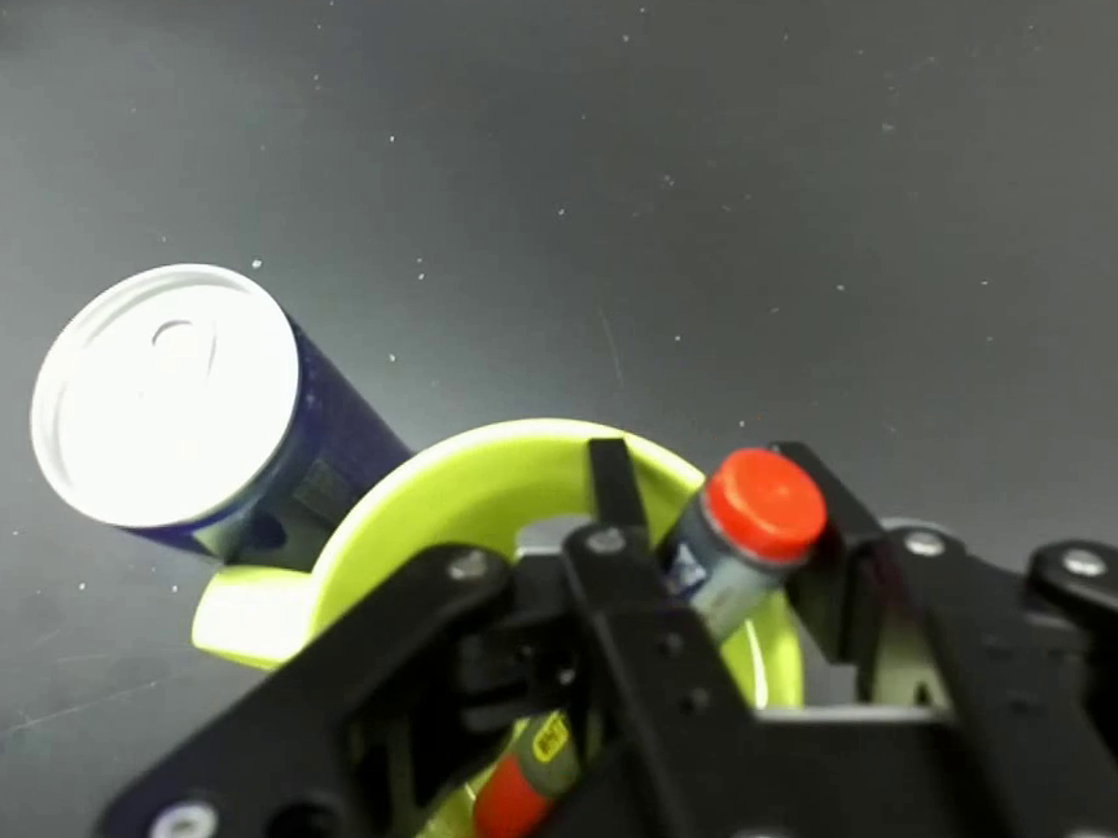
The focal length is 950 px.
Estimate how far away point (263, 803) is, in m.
0.083
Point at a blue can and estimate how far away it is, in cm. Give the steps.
Pixel: (215, 444)
Endpoints: (117, 525), (296, 325)
Apparent size = sqrt((296 - 117)^2 + (525 - 325)^2) = 268 px
Physical size: about 4.6 cm
Distance from the camera = focal length * physical size / apparent size = 950 * 4.6 / 268 = 16.3 cm
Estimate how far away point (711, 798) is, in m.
0.075
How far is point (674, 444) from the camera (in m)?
0.261
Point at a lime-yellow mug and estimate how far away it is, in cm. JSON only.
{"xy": [498, 477], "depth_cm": 16.5}
